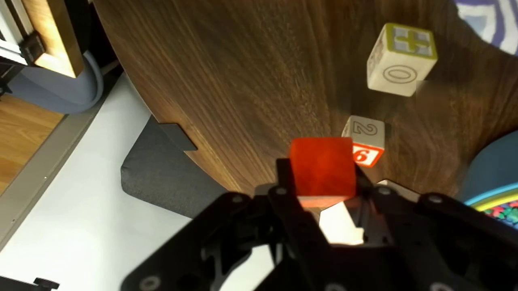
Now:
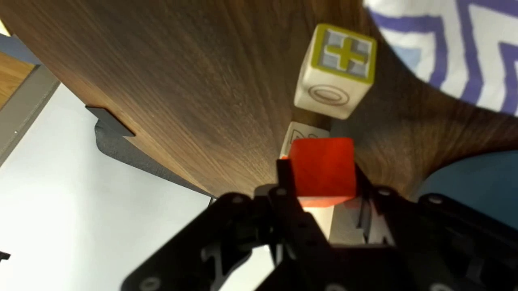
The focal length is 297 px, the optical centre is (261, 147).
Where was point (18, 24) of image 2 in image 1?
[126, 51]
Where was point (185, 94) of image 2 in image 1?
[257, 100]
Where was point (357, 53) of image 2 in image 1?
[420, 41]
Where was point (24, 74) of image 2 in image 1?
[53, 124]
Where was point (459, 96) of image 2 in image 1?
[513, 52]
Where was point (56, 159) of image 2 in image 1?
[83, 201]
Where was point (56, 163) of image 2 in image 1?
[83, 206]
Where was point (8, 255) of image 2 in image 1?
[57, 285]
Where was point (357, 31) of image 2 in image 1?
[415, 26]
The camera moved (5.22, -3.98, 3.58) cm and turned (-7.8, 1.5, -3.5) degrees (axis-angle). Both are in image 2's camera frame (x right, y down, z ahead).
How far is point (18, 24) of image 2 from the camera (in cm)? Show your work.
Match in image 1: (126, 51)
Lens distortion: small
Without the rotation = (126, 51) rotated by (7.8, -1.5, 3.5) degrees = (116, -7)
Parallax in x = 116 − 18 = 98 px
Pixels from centre = 116 − 261 = -145 px
Depth = (focal length × move right − pixels from centre × move ahead) / parallax = (297 × 5.22 − (-145) × 3.58) / 98 = (1550.34 − (-519.1)) / 98 = 2069.44 / 98 = 21.1 cm
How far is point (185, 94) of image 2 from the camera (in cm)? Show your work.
Match in image 1: (257, 100)
Lens distortion: small
Without the rotation = (257, 100) rotated by (7.8, -1.5, 3.5) degrees = (253, 57)
Parallax in x = 253 − 185 = 68 px
Pixels from centre = 253 − 261 = -8 px
Depth = (focal length × move right − pixels from centre × move ahead) / parallax = (297 × 5.22 − (-8) × 3.58) / 68 = (1550.34 − (-28.64)) / 68 = 1578.98 / 68 = 23.2 cm
